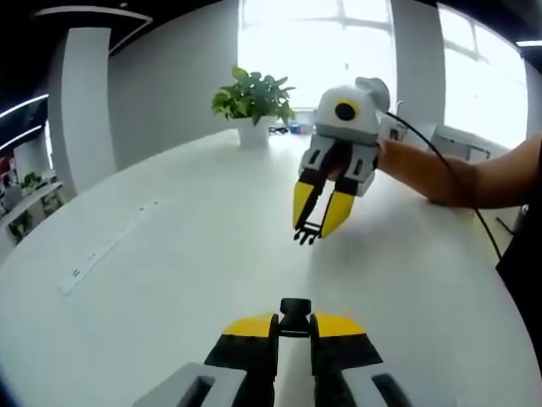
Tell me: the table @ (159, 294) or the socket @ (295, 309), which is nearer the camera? the socket
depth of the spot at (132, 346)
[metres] 0.130 metres
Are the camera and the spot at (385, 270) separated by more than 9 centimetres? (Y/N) Y
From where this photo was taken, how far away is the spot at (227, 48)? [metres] 1.921 metres
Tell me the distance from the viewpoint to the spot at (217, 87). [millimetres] 2134 millimetres
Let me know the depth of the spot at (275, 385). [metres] 0.108 metres
